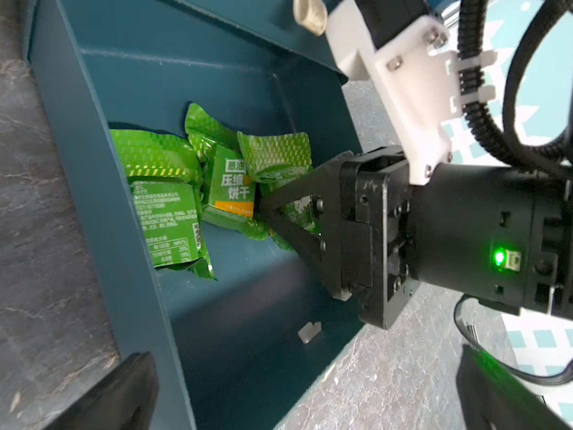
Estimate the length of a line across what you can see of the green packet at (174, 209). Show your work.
Real span ~ 8.0 cm
Endpoints: (149, 132), (196, 274)
Span in the image = sqrt((196 - 149)**2 + (274 - 132)**2) = 150 px
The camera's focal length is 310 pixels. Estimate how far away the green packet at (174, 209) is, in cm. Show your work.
Distance from the camera = focal length * real span / span in the image = 310 * 8.0 / 150 = 16.5 cm
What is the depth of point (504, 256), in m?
0.12
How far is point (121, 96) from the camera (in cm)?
18.5
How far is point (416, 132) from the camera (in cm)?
14.0
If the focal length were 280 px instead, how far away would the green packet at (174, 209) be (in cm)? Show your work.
Distance from the camera = focal length * real span / span in the image = 280 * 8.0 / 150 = 14.9 cm
